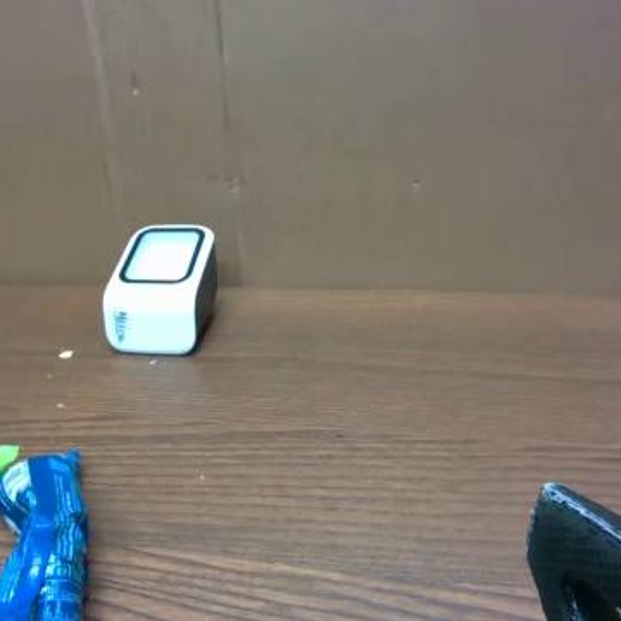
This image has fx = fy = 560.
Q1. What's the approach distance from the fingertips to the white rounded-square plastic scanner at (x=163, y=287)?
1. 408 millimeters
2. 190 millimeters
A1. 1

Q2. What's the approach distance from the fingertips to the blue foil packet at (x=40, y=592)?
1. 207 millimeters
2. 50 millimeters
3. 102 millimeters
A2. 3

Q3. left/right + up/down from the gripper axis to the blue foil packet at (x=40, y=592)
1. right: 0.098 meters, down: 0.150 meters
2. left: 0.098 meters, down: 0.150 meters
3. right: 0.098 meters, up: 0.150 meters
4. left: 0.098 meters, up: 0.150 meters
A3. 2

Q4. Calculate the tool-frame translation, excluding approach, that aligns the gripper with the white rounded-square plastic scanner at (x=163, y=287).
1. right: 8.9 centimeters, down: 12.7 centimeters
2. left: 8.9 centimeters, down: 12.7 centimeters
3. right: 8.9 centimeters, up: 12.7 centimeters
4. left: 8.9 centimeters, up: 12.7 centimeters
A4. 2

